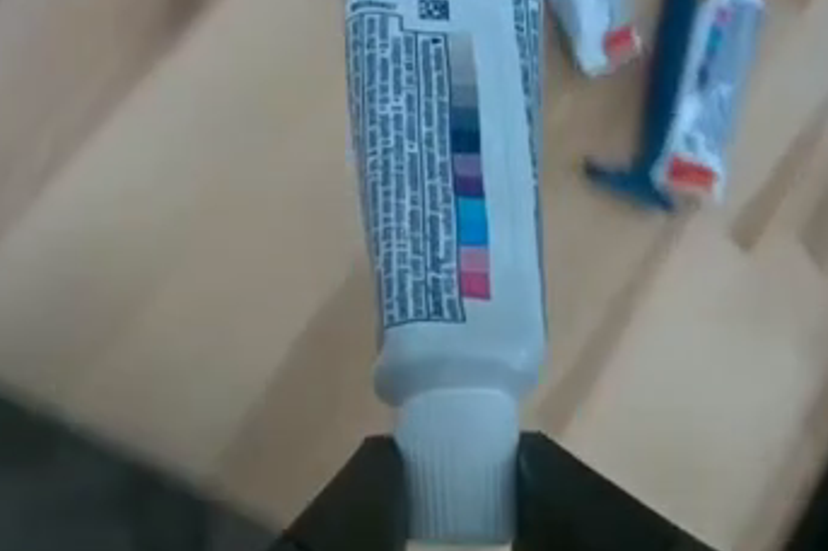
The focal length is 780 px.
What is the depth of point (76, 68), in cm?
23.2
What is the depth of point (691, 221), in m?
0.336
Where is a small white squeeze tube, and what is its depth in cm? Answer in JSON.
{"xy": [445, 172], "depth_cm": 13.2}
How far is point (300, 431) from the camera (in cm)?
26.4
